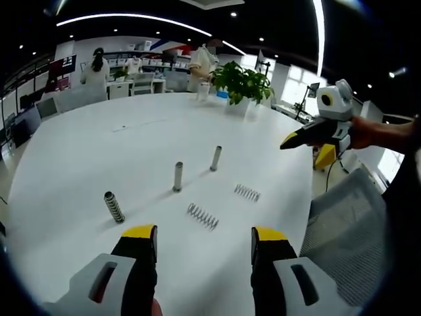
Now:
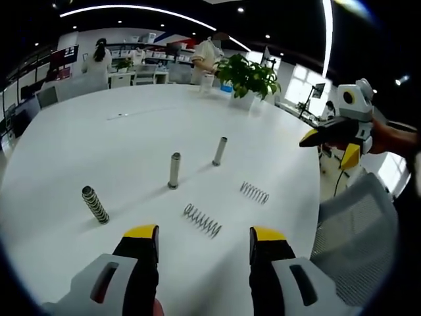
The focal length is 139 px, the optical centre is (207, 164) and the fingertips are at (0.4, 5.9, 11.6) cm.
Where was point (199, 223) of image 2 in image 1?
[200, 219]
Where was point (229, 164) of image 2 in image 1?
[225, 169]
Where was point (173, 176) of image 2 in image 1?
[177, 181]
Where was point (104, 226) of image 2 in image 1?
[120, 225]
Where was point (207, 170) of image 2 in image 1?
[206, 175]
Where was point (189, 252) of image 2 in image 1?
[192, 248]
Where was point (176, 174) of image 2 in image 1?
[179, 180]
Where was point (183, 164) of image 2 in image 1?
[185, 171]
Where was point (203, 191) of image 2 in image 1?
[203, 193]
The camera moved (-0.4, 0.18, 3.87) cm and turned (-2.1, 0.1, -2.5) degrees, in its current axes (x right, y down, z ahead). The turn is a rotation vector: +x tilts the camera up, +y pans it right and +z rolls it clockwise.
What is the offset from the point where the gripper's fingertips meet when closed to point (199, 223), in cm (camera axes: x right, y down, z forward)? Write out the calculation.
In image 1: (200, 219)
Lens distortion: small
With the camera's turn undone = (200, 219) rotated by (2.1, -0.1, 2.5) degrees = (198, 213)
Parallax in y = 213 - 223 = -10 px
Pixels from centre = 213 - 164 = 49 px
Depth = (focal length * move down - pixels from centre * move ahead) / parallax = (139 * 0.18 - 49 * 3.87) / (-10) = (25.02 - 189.63) / (-10) = -164.61 / (-10) = 16.5 cm
Right of the camera ≈ -0.9 cm
Down from the camera ≈ 7.5 cm
From the fingertips = (right, down, depth) - fingertips = (-0.9, 7.5, 16.5) - (0.4, 5.9, 11.6) = (-1.3, 1.6, 4.9) cm
If I closed now, would that point be between the fingertips? no
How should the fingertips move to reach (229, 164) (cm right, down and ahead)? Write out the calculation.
In image 1: (225, 169)
Lens distortion: small
With the camera's turn undone = (225, 169) rotated by (2.1, -0.1, 2.5) degrees = (225, 165)
Parallax in x = 225 - 229 = -4 px, too small to triangulate
Depth by eye ≈ 28.8 cm
Right of the camera = (x - centre x) * depth / focal length = (229 - 207) * 28.8 / 139 = 4.6 cm
Down from the camera = (y - centre y) * depth / focal length = (164 - 164) * 28.8 / 139 = 0.0 cm
From the fingertips = (right, down, depth) - fingertips = (4.6, 0.0, 28.8) - (0.4, 5.9, 11.6) = (4.2, -5.9, 17.2) cm
If I closed now, would that point be between the fingertips? no
